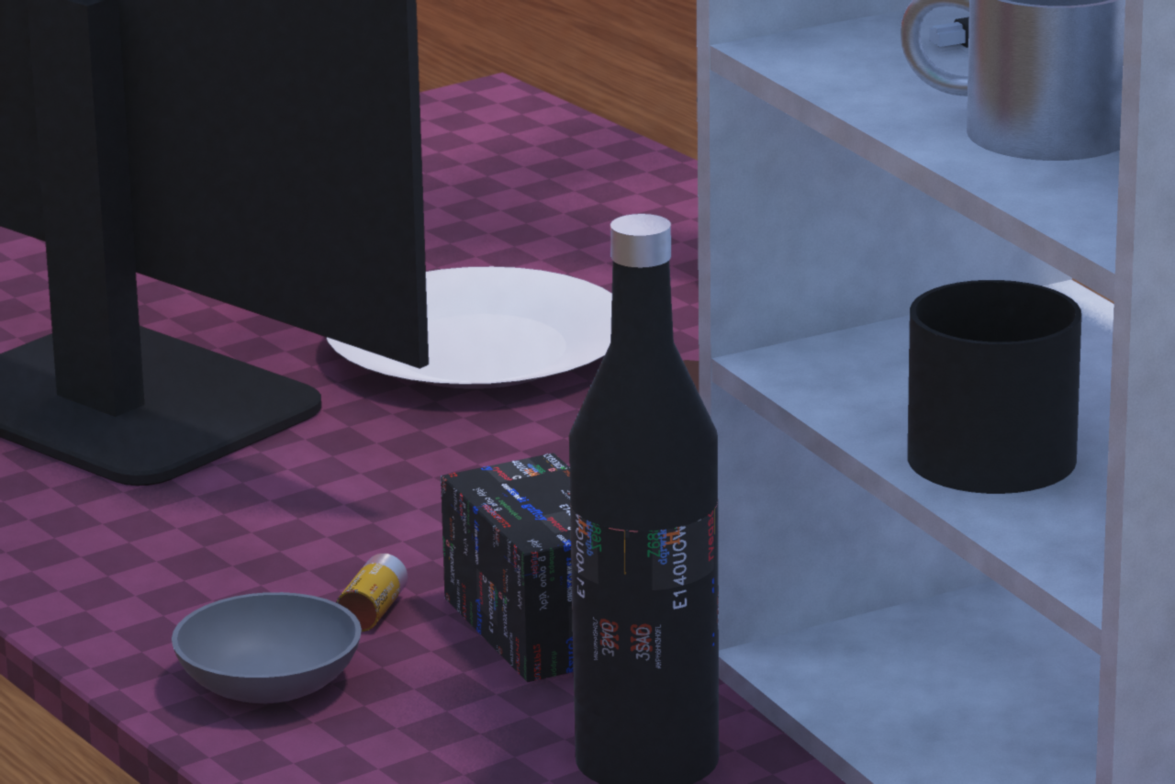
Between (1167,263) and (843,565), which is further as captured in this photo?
(843,565)

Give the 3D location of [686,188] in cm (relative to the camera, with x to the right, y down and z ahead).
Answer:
(7.2, -14.7, 290.8)

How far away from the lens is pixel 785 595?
7.254ft

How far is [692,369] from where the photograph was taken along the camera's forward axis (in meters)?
2.579

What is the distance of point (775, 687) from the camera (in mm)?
2162

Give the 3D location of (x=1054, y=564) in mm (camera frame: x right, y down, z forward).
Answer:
(221, 81, 1895)

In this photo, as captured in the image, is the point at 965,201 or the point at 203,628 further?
the point at 203,628

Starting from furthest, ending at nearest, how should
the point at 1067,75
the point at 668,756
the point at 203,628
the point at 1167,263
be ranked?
the point at 203,628 → the point at 668,756 → the point at 1067,75 → the point at 1167,263

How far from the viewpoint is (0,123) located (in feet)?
8.361

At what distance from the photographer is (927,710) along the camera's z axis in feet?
7.004

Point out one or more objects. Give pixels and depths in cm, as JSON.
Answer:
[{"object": "box", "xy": [512, 560], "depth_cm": 218.5}, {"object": "battery", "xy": [374, 589], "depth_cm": 225.7}]

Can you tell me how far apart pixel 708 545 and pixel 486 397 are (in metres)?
0.535

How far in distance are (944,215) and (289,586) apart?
0.444 meters

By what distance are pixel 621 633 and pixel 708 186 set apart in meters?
0.240

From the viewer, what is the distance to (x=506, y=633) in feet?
7.267

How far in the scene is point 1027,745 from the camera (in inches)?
82.53

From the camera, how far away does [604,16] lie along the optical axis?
5752 millimetres

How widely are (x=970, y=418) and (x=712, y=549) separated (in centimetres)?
17.1
